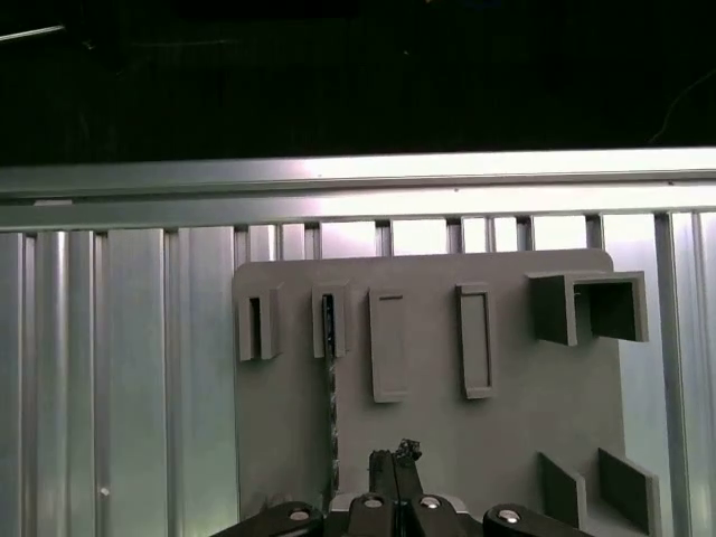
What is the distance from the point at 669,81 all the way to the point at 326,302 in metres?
1.17

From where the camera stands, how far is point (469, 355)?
0.752ft

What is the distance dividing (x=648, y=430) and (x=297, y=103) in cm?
90.7

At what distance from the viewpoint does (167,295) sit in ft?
0.80

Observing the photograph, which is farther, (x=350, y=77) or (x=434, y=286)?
(x=350, y=77)

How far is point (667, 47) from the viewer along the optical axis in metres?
1.01

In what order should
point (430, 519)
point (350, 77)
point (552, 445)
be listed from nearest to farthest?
point (430, 519) → point (552, 445) → point (350, 77)

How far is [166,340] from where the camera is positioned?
0.797 ft

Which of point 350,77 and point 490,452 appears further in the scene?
point 350,77

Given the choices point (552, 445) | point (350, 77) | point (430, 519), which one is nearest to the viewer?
point (430, 519)

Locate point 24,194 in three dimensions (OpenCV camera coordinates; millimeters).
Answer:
(-186, -45, 245)

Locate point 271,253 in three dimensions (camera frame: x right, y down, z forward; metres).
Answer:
(-0.047, -0.012, 0.245)

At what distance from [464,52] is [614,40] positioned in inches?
13.85

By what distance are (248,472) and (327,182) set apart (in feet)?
0.54

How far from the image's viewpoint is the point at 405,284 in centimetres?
23.9

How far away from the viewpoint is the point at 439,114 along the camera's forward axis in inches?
38.34

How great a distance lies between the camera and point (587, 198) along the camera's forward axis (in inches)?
9.81

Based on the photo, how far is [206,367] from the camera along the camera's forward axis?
24.2 cm

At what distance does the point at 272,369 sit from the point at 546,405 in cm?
14.9

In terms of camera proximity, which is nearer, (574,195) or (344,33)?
(574,195)

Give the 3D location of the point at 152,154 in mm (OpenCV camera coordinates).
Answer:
(-445, -261, 961)

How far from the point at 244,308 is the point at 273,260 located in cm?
3.9

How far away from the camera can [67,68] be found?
95.7 centimetres
